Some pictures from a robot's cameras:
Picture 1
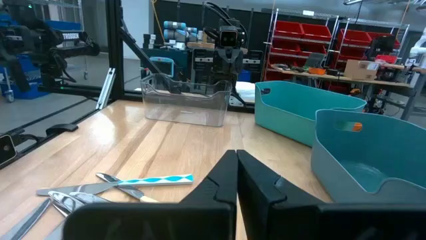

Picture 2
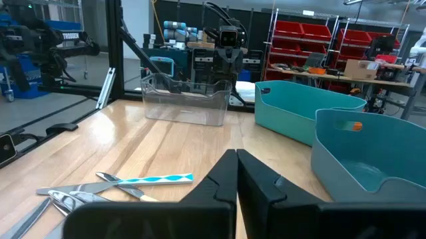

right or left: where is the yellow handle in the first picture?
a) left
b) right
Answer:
a
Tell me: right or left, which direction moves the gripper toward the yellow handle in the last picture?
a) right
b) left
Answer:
b
